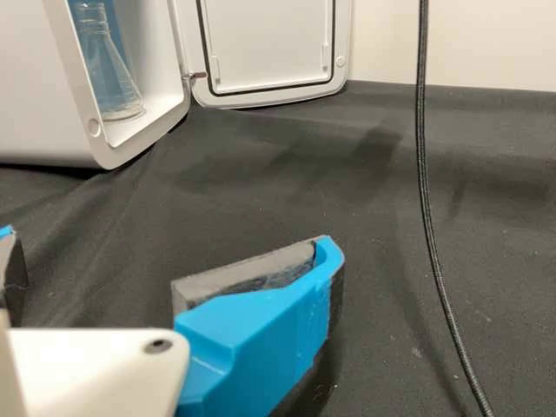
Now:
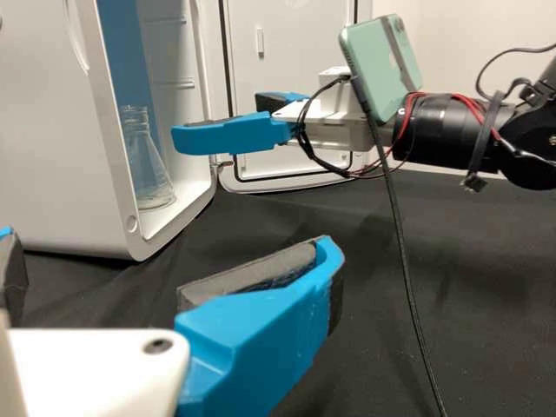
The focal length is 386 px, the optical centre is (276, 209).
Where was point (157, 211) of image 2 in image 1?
[125, 123]
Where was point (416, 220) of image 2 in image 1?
[399, 128]
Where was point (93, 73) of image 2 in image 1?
out of view
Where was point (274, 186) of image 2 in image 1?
[252, 101]
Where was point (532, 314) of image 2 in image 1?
[509, 205]
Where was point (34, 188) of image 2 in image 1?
out of view
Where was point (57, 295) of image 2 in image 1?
[20, 203]
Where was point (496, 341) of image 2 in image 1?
[471, 228]
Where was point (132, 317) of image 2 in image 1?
[100, 220]
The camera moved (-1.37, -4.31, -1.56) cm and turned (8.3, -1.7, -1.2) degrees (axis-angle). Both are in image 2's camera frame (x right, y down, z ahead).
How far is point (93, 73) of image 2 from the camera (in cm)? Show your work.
In image 1: out of view, so can't triangulate
Depth: about 36.2 cm
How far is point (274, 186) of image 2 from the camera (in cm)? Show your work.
In image 1: (252, 101)
Lens distortion: small
Without the rotation = (252, 101) rotated by (-8.3, 1.7, 1.2) degrees = (266, 159)
Parallax in y = 159 - 186 = -27 px
Pixels from centre = 159 - 209 = -50 px
Depth = (focal length * move down - pixels from centre * move ahead) / parallax = (386 * (-4.31) - (-50) * (-1.56)) / (-27) = (-1663.66 - 78) / (-27) = -1741.66 / (-27) = 64.5 cm
